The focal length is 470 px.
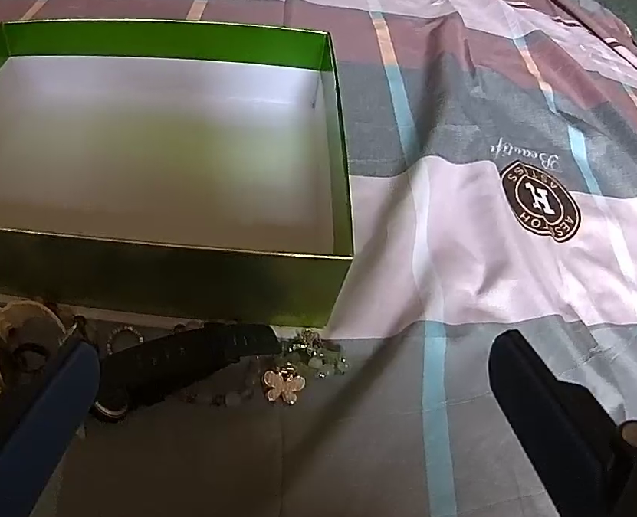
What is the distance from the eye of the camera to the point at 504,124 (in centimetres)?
40.4

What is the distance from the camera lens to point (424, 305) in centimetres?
28.3

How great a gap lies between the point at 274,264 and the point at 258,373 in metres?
0.070

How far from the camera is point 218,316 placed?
0.834 ft

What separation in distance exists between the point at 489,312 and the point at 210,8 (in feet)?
1.365

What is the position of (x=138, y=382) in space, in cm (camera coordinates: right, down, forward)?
(-8.3, 6.0, 20.6)

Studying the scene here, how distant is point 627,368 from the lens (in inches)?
10.93

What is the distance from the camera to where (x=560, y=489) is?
0.244 ft

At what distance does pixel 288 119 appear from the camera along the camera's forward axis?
362 mm

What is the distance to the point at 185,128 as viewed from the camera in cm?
34.0

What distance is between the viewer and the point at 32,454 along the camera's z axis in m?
0.071

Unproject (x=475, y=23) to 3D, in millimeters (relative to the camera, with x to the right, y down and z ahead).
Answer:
(202, -289, 516)

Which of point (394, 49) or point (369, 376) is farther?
point (394, 49)

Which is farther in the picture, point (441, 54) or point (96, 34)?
point (441, 54)

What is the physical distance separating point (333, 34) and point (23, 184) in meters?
0.337

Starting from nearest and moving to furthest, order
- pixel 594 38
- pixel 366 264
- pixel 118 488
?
pixel 118 488
pixel 366 264
pixel 594 38

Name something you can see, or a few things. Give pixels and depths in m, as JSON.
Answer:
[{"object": "pale butterfly charm", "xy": [285, 385], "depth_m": 0.239}, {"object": "black watch", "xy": [195, 353], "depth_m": 0.214}]

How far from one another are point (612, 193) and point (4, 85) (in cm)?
54.5
